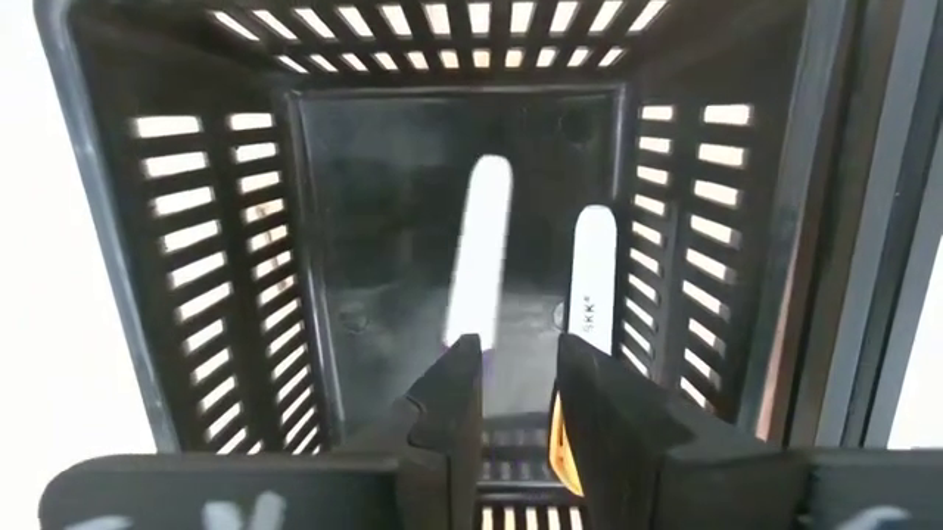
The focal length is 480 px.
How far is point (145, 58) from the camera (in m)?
0.08
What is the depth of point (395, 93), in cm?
11.7
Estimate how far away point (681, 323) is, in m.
0.10
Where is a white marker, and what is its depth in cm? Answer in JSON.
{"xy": [476, 274], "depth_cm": 13.2}
